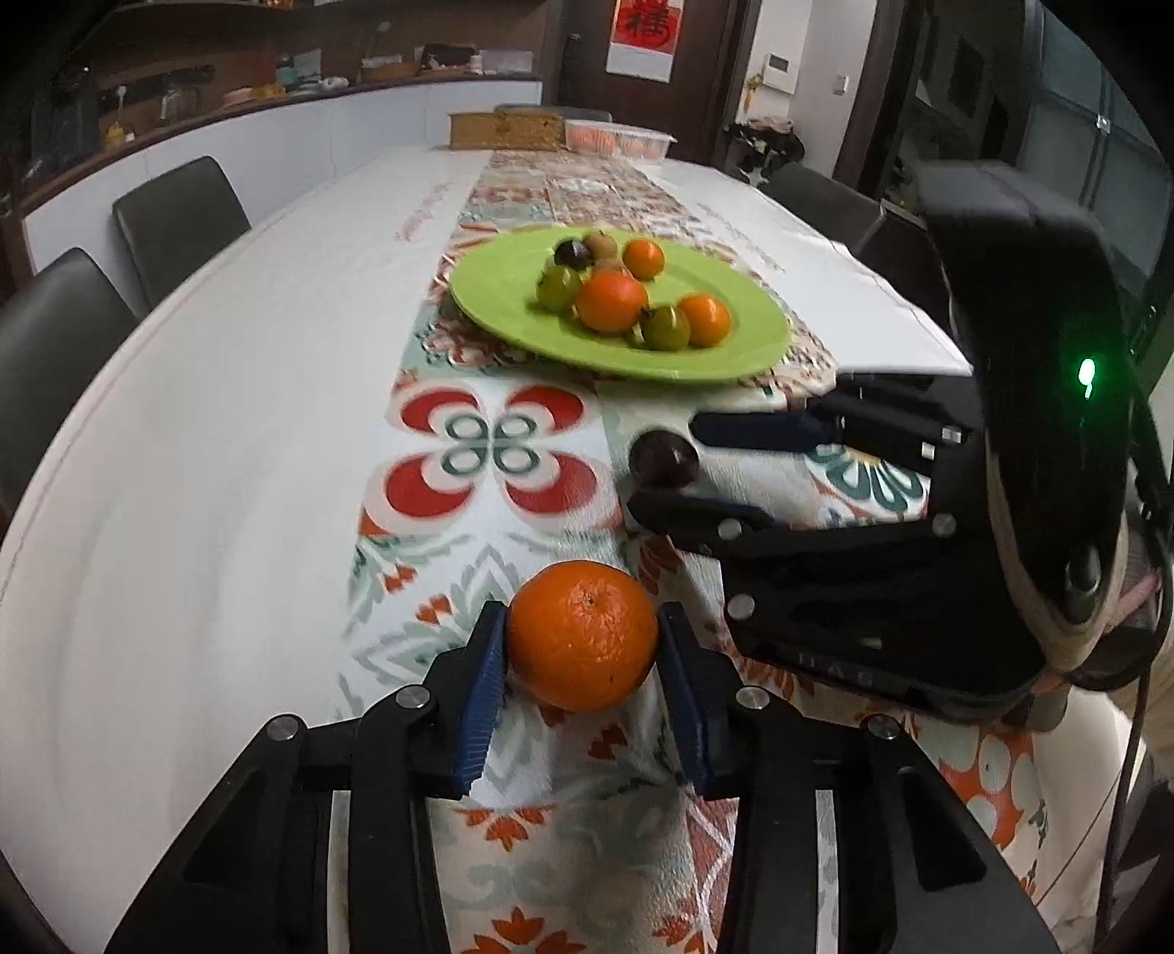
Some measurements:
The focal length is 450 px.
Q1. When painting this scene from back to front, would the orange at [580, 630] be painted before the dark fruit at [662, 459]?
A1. No.

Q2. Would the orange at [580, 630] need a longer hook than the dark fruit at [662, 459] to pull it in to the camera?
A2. No.

